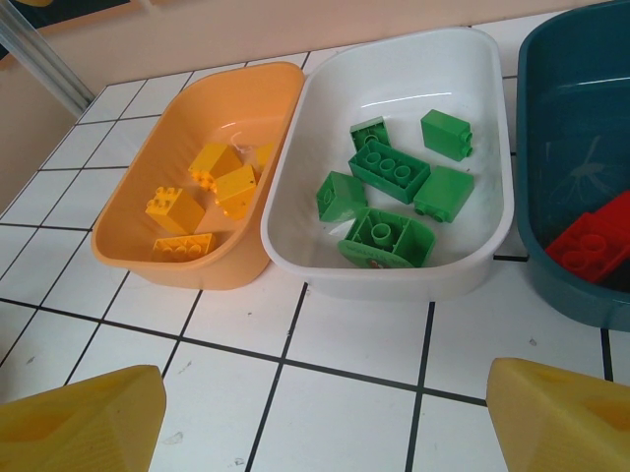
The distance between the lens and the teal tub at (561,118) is 0.31 metres.
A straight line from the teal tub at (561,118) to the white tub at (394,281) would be 0.22 metres long.
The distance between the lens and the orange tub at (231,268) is 0.30 metres.
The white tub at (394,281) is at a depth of 0.23 metres.
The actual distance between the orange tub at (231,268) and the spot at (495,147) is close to 0.21 metres.
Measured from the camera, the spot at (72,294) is 0.40 metres away.
